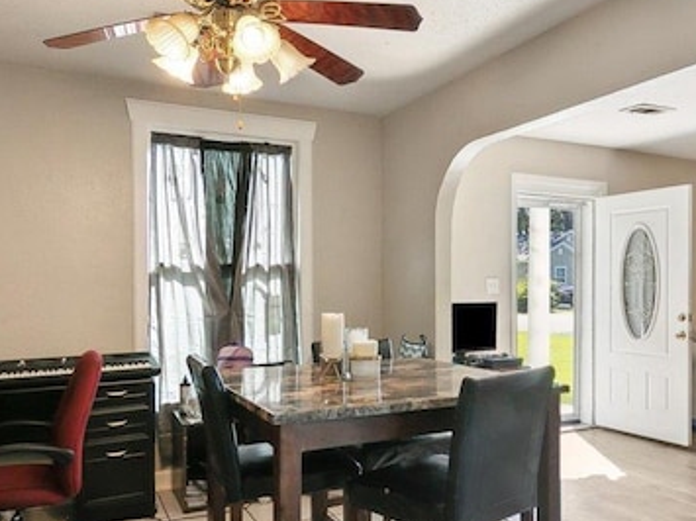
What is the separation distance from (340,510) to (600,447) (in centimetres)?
232

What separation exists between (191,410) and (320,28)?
2.40 meters

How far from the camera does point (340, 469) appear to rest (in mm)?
2303

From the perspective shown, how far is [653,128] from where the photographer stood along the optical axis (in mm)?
4941

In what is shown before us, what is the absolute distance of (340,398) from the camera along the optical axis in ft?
6.62

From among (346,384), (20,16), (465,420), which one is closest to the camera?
(465,420)

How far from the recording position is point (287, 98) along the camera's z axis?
460 centimetres

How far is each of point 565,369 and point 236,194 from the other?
12.6ft

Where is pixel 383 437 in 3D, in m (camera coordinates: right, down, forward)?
(0.12, 0.57, 1.99)

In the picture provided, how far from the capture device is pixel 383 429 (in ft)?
6.51

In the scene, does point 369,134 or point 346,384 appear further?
point 369,134

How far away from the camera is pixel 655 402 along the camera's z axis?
4.94 metres

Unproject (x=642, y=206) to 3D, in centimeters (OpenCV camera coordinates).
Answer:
(252, -46, 519)

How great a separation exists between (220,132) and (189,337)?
4.72 ft

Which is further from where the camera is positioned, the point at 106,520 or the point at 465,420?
the point at 106,520

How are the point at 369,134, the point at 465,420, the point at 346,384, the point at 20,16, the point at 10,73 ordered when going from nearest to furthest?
1. the point at 465,420
2. the point at 346,384
3. the point at 20,16
4. the point at 10,73
5. the point at 369,134

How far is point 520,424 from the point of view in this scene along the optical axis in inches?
75.4

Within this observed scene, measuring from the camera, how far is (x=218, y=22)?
7.41 feet

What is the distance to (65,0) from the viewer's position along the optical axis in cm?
309

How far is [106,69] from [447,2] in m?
2.24

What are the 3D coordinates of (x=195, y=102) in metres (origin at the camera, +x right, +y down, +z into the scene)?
(-1.02, -1.06, 4.42)

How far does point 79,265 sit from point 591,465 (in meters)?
3.75
